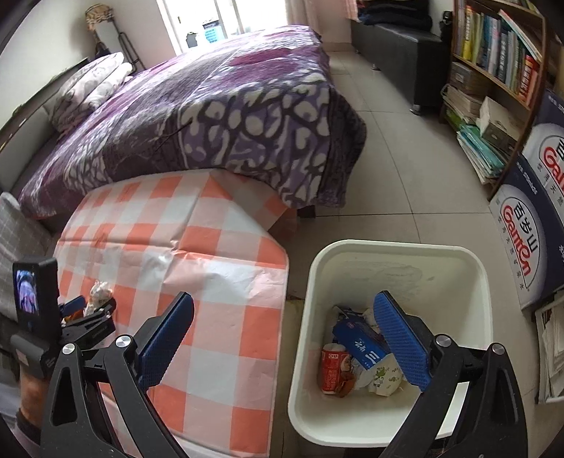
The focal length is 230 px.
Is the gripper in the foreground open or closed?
The gripper is open, with its two black fingers spread wide apart.
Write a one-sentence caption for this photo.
A black robot gripper reaches over a white tub holding a few packaged items, beside a bed with patterned covers.
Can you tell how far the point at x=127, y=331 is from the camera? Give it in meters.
0.229 m
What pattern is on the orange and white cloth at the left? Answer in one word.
Checkered
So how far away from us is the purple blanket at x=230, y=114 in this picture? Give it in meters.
0.352 m
